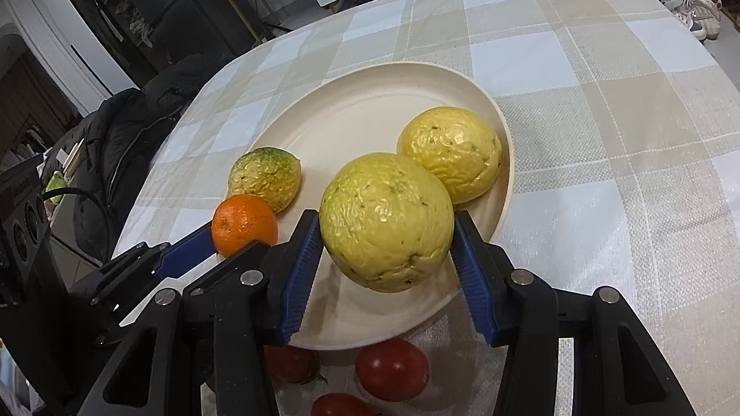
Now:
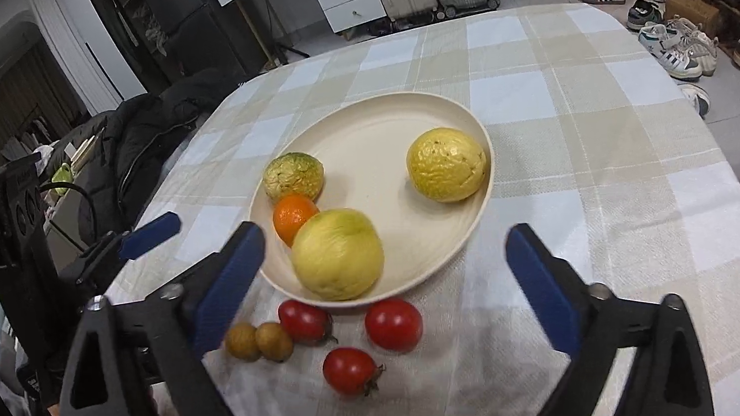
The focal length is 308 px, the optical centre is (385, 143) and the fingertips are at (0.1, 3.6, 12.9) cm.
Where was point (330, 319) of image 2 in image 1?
[317, 361]
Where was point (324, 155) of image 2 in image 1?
[301, 145]
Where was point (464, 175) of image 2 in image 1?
[475, 170]
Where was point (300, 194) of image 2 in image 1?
[268, 202]
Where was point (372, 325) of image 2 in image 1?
[365, 373]
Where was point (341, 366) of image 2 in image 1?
out of view
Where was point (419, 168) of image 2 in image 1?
[414, 163]
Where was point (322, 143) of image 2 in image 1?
[298, 130]
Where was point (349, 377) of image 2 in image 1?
out of view
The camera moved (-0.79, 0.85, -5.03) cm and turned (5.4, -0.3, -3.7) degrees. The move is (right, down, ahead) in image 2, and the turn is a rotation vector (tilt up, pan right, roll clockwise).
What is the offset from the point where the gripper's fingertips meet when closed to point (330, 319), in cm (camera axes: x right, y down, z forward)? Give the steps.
Same point in image 1: (317, 361)
Lens distortion: too large to triangulate
Depth ≈ 17.2 cm
Right of the camera ≈ -3.5 cm
Down from the camera ≈ 11.3 cm
From the fingertips = (right, down, depth) − fingertips = (-3.5, 11.3, 17.2) − (0.1, 3.6, 12.9) = (-3.6, 7.7, 4.3) cm
Between the fingers? no
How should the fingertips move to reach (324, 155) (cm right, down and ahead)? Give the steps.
Same point in image 1: (301, 145)
Lens distortion: small
With the camera's turn undone = (301, 145) rotated by (-5.4, 0.3, 3.7) degrees = (301, 169)
Disparity in x = 301 − 324 = -23 px
Pixels from centre = 301 − 385 = -84 px
Depth = (focal length × move right − pixels from centre × move ahead) / disparity = (308 × (-0.79) − (-84) × (-5.03)) / (-23) = (-243.32 − 422.52) / (-23) = -665.84 / (-23) = 28.9 cm
Right of the camera = (x − centre x) × depth / focal length = (324 − 385) × 28.9 / 308 = -5.7 cm
Down from the camera = (y − centre y) × depth / focal length = (155 − 143) × 28.9 / 308 = 1.1 cm
From the fingertips = (right, down, depth) − fingertips = (-5.7, 1.1, 28.9) − (0.1, 3.6, 12.9) = (-5.8, -2.5, 16.0) cm
Between the fingers? no
